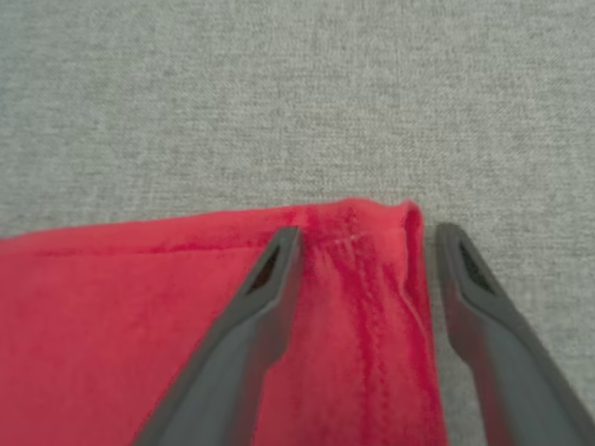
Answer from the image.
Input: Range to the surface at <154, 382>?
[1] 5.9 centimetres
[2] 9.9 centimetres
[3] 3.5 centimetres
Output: [2] 9.9 centimetres
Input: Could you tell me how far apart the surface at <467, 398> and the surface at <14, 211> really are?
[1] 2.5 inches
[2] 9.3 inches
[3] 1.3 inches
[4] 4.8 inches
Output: [4] 4.8 inches
